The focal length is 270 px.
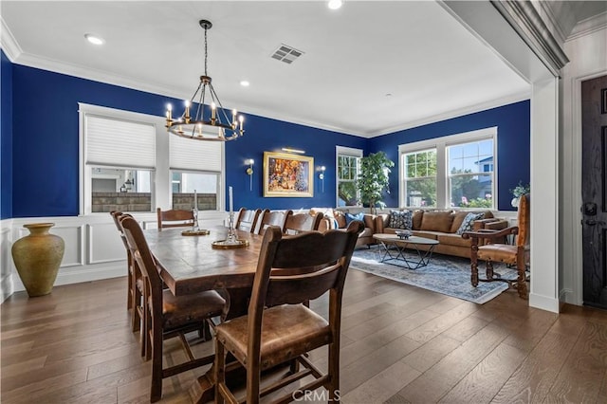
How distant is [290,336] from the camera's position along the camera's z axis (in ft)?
3.86

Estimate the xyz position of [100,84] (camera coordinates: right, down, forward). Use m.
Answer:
(-2.79, -1.61, 3.76)

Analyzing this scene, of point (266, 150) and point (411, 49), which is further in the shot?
point (266, 150)

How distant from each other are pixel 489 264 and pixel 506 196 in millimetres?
1922

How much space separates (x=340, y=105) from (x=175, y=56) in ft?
9.46

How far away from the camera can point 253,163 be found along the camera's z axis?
5215mm

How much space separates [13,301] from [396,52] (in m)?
5.04

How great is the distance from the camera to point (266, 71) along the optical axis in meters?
3.68

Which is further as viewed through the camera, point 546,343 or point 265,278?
point 546,343

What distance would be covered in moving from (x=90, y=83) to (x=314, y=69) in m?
3.03

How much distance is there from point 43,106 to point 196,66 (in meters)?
1.95

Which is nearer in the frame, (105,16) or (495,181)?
(105,16)

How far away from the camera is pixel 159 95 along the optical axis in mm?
4223

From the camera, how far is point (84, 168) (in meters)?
3.68

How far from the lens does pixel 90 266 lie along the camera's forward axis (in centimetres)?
367

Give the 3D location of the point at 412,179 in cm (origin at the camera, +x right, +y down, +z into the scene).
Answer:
(255, -52, 643)

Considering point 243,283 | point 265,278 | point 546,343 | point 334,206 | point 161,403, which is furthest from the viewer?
point 334,206

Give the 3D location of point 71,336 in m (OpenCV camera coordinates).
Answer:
(-1.83, 1.06, 2.16)

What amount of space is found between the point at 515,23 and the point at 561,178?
174cm

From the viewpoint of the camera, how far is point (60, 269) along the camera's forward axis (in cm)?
349

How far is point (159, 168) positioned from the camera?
13.8 feet

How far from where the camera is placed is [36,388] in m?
1.57

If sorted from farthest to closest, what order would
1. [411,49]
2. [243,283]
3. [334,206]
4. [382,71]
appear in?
1. [334,206]
2. [382,71]
3. [411,49]
4. [243,283]
